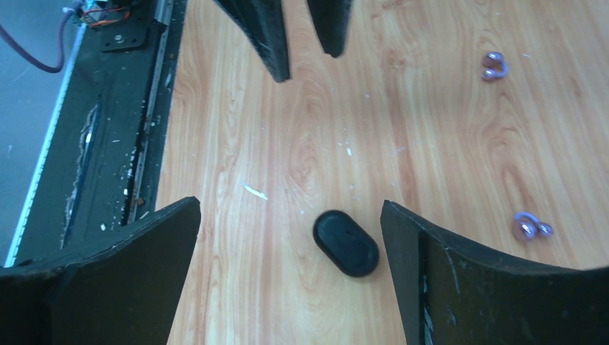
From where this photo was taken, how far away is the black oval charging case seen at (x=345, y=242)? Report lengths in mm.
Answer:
267 mm
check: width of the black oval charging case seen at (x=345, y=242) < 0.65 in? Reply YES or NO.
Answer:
NO
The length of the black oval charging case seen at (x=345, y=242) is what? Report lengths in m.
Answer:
0.065 m
